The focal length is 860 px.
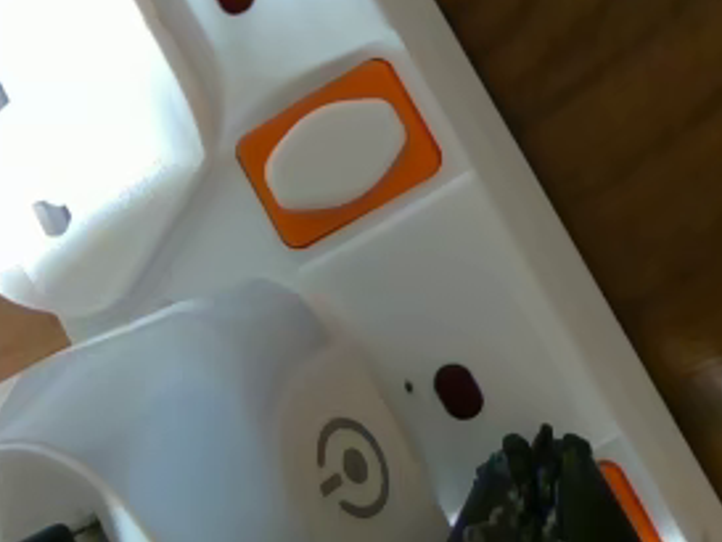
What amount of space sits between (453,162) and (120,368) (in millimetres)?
44

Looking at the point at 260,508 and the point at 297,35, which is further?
the point at 297,35

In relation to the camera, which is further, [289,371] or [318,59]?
[318,59]

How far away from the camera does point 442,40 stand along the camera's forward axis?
0.11 meters

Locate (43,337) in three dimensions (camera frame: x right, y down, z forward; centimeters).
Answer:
(-5.9, 1.2, 17.6)

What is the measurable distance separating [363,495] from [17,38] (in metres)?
0.08

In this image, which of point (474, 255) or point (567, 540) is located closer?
point (567, 540)

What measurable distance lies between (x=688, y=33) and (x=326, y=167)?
48 mm

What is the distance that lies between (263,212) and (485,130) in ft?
0.10

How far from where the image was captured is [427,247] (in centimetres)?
10.4

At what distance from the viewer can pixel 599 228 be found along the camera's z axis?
0.11 meters

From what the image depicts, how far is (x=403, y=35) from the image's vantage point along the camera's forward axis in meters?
0.10

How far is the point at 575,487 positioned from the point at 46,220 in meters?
0.08

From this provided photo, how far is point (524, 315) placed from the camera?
10.2cm

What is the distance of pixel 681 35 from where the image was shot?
10.2 centimetres

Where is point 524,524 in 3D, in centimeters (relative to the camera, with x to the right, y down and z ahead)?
(1.5, 2.2, 7.6)

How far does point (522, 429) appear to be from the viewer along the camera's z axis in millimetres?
102

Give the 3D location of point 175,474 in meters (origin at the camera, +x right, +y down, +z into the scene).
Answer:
(-0.016, 0.018, 0.080)

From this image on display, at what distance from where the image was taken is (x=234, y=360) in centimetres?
8.3

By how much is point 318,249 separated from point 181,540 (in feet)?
0.13

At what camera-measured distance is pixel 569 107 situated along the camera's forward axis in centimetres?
11.2
